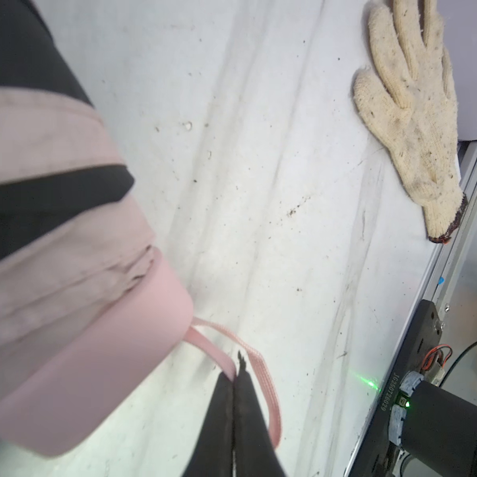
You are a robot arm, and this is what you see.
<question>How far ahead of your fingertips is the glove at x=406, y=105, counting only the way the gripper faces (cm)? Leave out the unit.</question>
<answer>14.5</answer>
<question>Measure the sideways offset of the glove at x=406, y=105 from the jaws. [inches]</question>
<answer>right: 4.7</answer>
